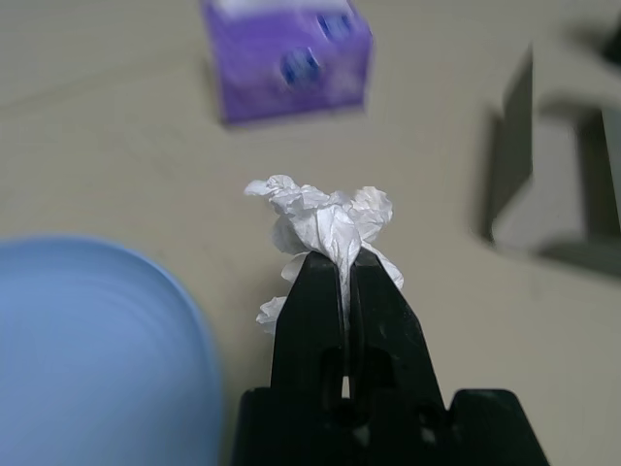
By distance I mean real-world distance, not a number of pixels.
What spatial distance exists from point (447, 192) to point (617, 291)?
0.359 feet

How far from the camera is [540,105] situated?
0.997 feet

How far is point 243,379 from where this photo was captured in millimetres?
178

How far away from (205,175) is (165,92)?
0.384 ft

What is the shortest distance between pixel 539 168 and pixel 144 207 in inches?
10.78

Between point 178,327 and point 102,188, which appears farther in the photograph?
point 102,188

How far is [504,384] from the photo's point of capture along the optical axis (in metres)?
0.178

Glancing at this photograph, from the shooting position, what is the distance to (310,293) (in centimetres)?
9.5

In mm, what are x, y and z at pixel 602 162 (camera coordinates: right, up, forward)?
(211, 51, 273)

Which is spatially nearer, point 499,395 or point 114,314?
point 499,395

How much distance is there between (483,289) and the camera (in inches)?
8.27

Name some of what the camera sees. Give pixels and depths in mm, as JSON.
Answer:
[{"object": "crumpled white tissue", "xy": [325, 219], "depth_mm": 114}]

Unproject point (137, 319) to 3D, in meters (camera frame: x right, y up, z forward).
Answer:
(-0.081, -0.041, 0.178)

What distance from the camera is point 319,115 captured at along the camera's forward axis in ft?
1.021

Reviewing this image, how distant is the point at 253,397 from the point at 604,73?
0.458 m

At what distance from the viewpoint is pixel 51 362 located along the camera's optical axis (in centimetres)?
17.2

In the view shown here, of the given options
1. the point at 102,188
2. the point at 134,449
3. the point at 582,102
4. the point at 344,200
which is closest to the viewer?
the point at 344,200

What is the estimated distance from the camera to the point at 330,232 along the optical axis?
0.112m
